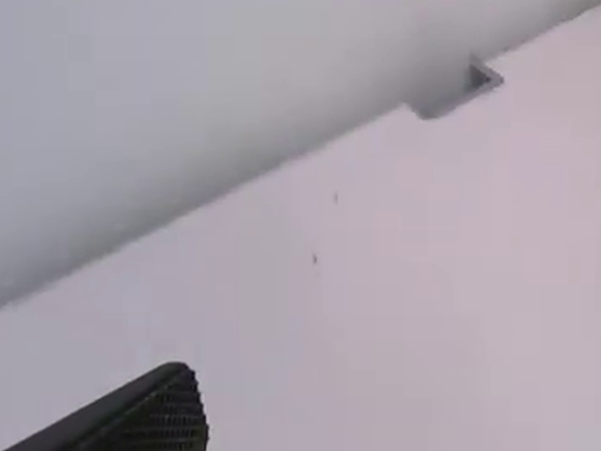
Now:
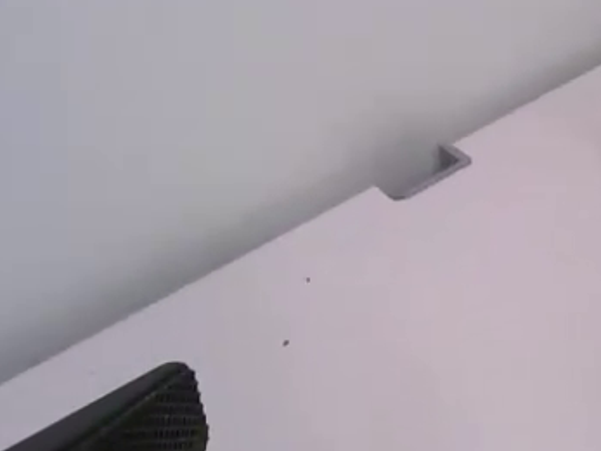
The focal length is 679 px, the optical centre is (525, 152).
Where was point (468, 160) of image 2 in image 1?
[501, 80]
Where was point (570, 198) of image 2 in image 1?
out of view
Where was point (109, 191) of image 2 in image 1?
[132, 103]
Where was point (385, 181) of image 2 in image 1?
[414, 100]
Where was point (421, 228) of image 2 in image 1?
[452, 149]
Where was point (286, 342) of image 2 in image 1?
[314, 261]
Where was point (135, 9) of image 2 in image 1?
out of view
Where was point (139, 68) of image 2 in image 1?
out of view
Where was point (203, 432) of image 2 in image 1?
on the gripper
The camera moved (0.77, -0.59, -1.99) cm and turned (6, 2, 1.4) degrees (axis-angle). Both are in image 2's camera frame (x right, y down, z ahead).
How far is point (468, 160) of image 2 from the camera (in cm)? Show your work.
Match in image 1: (501, 80)
Lens distortion: small
With the camera's turn undone = (501, 80) rotated by (-6, -2, -1.4) degrees = (477, 152)
Shift in x = 477 - 468 = 9 px, too small to triangulate
Depth by eye ≈ 49.9 cm
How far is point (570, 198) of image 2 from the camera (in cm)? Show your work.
Match in image 1: out of view, so can't triangulate
Depth by eye ≈ 45.1 cm
